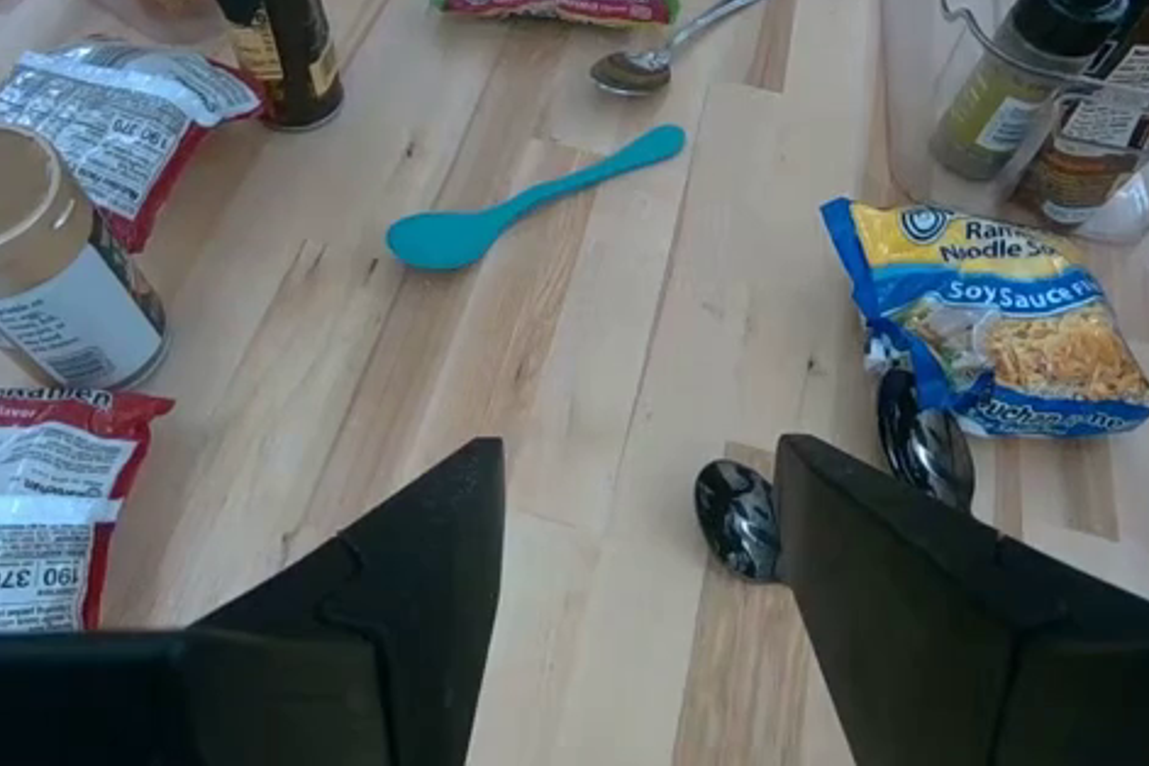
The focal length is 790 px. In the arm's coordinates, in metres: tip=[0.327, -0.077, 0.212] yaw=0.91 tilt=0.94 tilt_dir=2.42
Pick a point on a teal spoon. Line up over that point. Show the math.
Teal spoon: pixel (437, 240)
Spot straight below the gripper: (563, 713)
Error right in the picture ≈ -0.065 m
Error up in the picture ≈ 0.206 m
Picture right, in the arm's axes = (cos(yaw), sin(yaw)) = (cos(0.91), sin(0.91)) = (0.614, 0.790)
Picture up, in the arm's axes = (-sin(yaw), cos(yaw)) = (-0.790, 0.614)
Move = error right * picture right + error up * picture up = -0.065 * (0.614, 0.790) + 0.206 * (-0.790, 0.614) = (-0.203, 0.075) m
Goal = tip + move = (0.327, -0.077) + (-0.203, 0.075) = (0.124, -0.002) m
Distance to move = sqrt((-0.203)^2 + 0.075^2) = 0.216 m
Lined up to begin with (within 0.02 m)? 0.216 >= 0.02, so no
